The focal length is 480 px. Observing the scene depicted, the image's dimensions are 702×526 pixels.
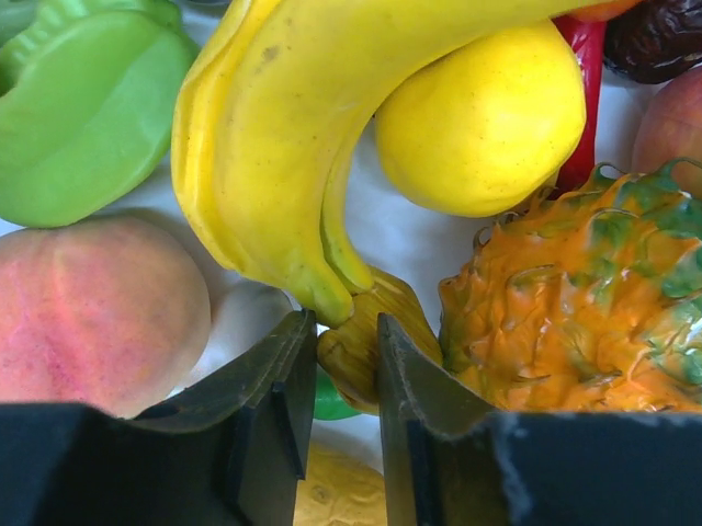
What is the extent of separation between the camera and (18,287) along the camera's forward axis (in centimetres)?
13.8

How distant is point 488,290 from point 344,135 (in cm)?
7.0

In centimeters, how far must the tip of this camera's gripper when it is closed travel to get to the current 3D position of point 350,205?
6.9

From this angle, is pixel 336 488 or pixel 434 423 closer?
pixel 434 423

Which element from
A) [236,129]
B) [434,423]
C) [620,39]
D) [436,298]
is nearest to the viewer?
[434,423]

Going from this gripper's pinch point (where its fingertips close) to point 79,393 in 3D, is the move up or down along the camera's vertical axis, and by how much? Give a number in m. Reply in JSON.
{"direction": "down", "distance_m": 0.022}

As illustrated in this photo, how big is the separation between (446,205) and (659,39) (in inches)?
4.13

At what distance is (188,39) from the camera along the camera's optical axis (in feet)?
0.470

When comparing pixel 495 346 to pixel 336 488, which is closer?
pixel 495 346

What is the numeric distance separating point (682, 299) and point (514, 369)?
4.7 cm

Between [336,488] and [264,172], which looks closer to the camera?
[264,172]

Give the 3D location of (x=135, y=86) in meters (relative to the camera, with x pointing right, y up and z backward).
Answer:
(-0.063, 0.052, -0.140)

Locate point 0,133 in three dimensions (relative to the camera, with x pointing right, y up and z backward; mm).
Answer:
(-100, 37, -137)

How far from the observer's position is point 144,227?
0.168 m

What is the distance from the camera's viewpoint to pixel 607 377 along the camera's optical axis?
0.122m

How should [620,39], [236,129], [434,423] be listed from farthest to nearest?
[620,39] → [236,129] → [434,423]

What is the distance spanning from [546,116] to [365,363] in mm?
83

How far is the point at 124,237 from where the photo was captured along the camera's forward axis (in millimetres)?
158

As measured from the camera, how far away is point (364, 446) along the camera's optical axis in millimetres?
222

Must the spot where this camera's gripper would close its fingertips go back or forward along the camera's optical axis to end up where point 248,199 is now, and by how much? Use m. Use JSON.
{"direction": "back", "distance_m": 0.037}

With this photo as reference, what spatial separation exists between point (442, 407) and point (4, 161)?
144mm

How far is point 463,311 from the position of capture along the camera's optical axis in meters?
0.156

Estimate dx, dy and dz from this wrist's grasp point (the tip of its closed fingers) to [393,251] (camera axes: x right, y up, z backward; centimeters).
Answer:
(2.0, 2.3, -6.0)

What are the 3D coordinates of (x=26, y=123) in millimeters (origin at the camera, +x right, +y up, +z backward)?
(-93, 40, -138)

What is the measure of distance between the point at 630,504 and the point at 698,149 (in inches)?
6.92

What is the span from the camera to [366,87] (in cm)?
10.4

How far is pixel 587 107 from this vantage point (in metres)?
0.174
